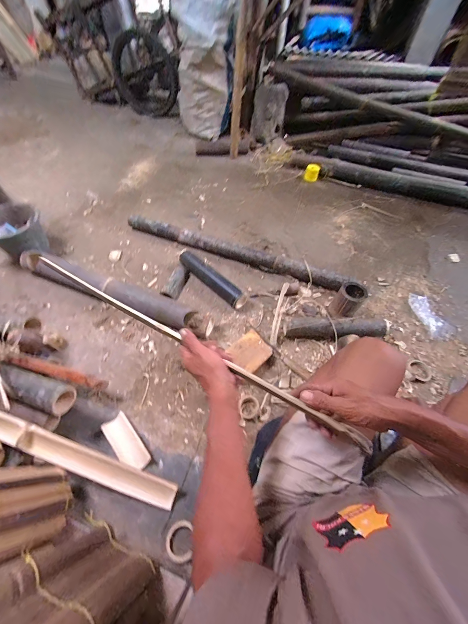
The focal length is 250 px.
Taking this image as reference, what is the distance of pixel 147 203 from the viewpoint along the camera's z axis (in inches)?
55.29

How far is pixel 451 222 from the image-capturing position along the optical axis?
1369mm

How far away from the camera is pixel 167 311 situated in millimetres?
881

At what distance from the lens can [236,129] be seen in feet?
5.93

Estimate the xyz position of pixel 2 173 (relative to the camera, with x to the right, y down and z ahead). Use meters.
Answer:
(-1.504, -0.902, 1.635)

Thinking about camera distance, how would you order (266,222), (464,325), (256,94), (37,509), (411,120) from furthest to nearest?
1. (256,94)
2. (411,120)
3. (266,222)
4. (464,325)
5. (37,509)

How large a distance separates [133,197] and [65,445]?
127.0 centimetres

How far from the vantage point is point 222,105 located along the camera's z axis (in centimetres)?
171.7

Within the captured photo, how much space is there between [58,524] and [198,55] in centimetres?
225.5

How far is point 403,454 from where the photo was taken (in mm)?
462

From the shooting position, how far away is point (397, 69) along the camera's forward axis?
158.9 cm

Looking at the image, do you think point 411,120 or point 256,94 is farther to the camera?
point 256,94

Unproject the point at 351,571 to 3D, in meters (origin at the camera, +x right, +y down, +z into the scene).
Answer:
(0.072, 0.159, 0.154)

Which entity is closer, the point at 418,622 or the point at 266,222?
the point at 418,622

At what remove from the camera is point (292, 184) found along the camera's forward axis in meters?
1.59

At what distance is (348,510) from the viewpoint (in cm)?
21.8

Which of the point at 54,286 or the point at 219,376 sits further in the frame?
the point at 54,286

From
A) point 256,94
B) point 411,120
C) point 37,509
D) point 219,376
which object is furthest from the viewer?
point 256,94

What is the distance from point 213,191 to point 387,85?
4.385 feet

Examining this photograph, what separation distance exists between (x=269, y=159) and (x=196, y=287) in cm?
131.9

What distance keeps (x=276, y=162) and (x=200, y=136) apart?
62.7cm

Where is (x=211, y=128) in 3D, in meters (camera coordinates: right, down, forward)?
(-0.152, -1.259, 1.725)

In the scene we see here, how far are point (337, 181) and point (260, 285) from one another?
3.382ft
